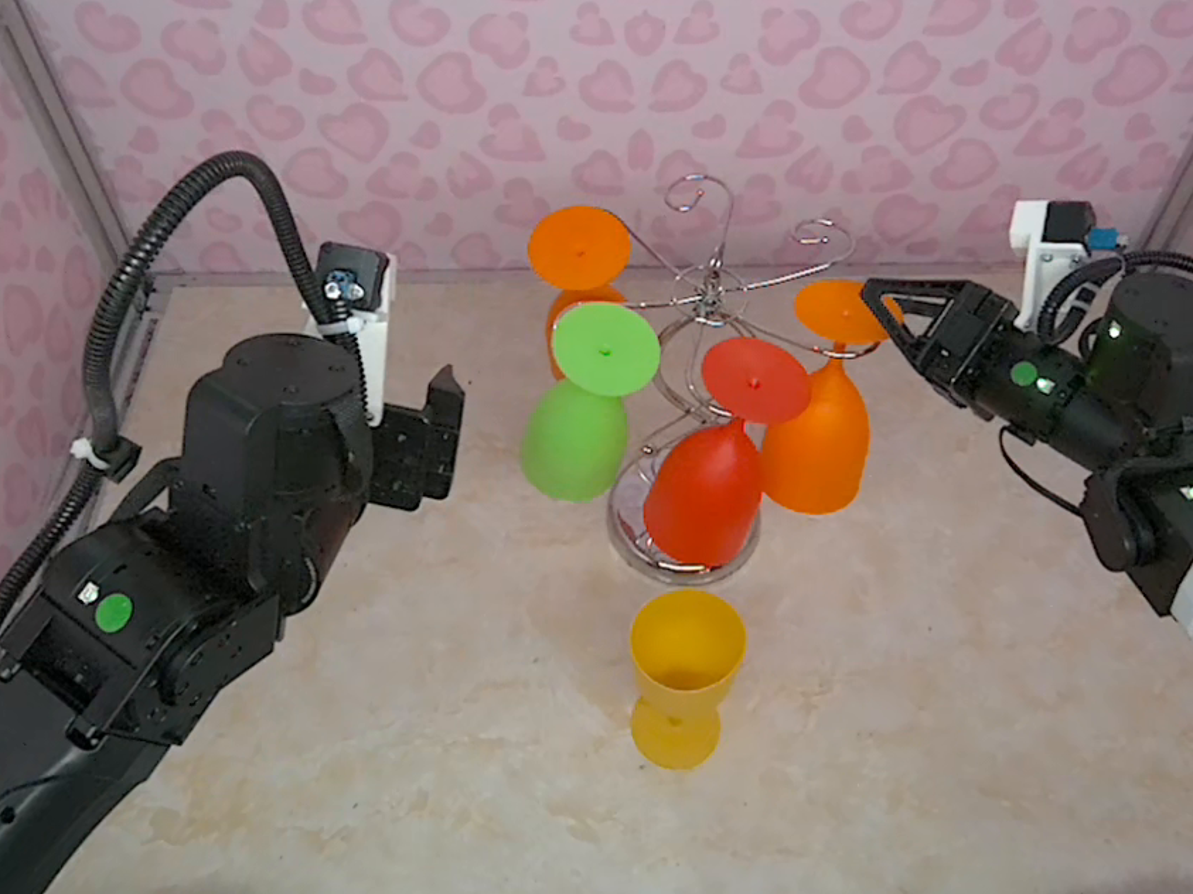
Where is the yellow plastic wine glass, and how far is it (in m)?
(689, 644), 0.820 m
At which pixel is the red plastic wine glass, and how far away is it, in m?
(705, 484), 0.765 m
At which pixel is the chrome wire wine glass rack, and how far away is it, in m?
(709, 309), 0.774 m
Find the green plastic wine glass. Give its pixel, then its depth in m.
(573, 432), 0.794 m
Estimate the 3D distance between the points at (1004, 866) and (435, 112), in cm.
85.5
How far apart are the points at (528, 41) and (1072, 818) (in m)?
0.833
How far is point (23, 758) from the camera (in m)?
0.403
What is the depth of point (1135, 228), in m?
1.224
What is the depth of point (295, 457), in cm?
44.5
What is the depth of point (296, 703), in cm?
91.2
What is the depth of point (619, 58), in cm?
105.7
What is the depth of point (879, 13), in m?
1.020
